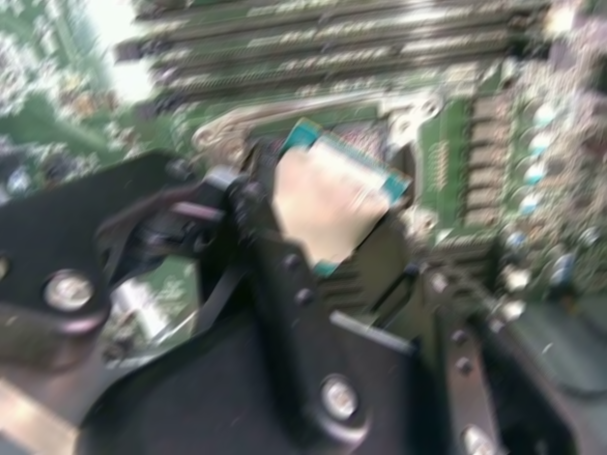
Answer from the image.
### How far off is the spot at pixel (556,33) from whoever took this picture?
14.0 centimetres

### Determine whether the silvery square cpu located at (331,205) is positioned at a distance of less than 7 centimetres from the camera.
nope

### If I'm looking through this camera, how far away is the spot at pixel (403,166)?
18.0 centimetres

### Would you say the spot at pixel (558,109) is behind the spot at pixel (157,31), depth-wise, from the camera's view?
yep

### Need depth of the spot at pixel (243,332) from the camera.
7.3 centimetres

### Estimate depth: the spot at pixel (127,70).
15.7 centimetres

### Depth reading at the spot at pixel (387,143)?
17.2 centimetres

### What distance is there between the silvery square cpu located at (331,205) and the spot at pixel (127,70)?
9.6 centimetres

